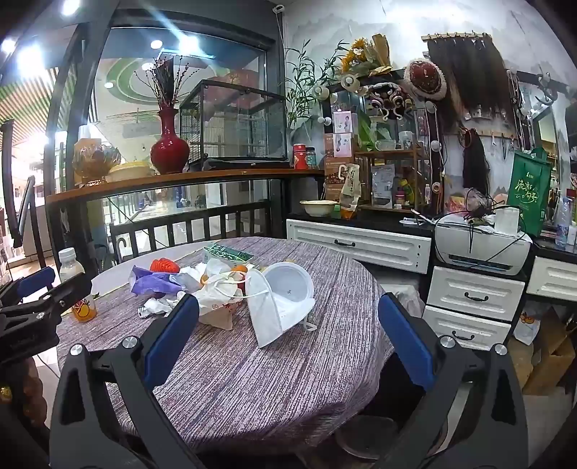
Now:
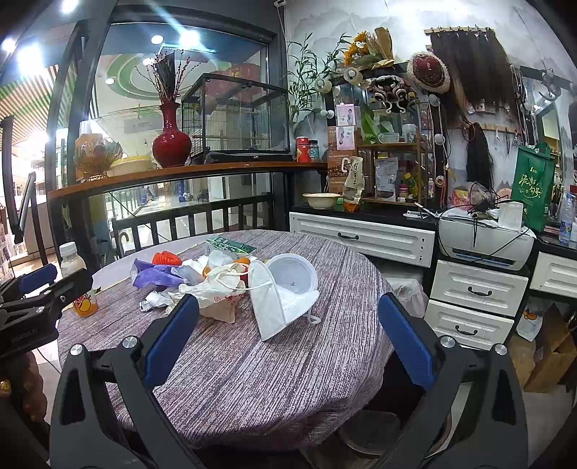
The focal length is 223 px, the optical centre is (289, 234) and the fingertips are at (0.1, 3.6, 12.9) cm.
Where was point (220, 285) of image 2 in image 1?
[218, 293]
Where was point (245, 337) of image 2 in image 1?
[242, 344]
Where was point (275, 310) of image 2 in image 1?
[272, 318]
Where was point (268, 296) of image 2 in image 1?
[264, 304]
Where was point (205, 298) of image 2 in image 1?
[203, 305]
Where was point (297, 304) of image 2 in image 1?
[294, 312]
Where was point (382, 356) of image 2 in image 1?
[377, 362]
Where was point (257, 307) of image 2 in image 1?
[254, 315]
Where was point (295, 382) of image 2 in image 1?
[292, 388]
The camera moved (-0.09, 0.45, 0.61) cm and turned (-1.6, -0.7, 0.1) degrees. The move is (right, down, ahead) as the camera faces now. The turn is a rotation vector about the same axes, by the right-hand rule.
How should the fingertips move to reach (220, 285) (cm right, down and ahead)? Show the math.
Match in image 1: (218, 293)
Lens distortion: small
With the camera's turn undone = (218, 293) rotated by (1.6, 0.7, -0.1) degrees = (222, 286)
Parallax in x = 222 - 220 = 2 px, too small to triangulate
Depth by eye: about 28.0 cm
Right of the camera: about -9.1 cm
Down from the camera: about 6.8 cm
From the fingertips = (right, down, depth) - fingertips = (-9.1, 6.8, 28.0) - (0.1, 3.6, 12.9) = (-9.2, 3.2, 15.1) cm
Would the fingertips close on that exact spot? no
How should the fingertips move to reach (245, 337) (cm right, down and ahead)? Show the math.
Match in image 1: (242, 344)
Lens distortion: too large to triangulate
Depth by eye: about 28.5 cm
Right of the camera: about -6.1 cm
Down from the camera: about 14.5 cm
From the fingertips = (right, down, depth) - fingertips = (-6.1, 14.5, 28.5) - (0.1, 3.6, 12.9) = (-6.2, 10.9, 15.6) cm
Would the fingertips close on that exact spot? no
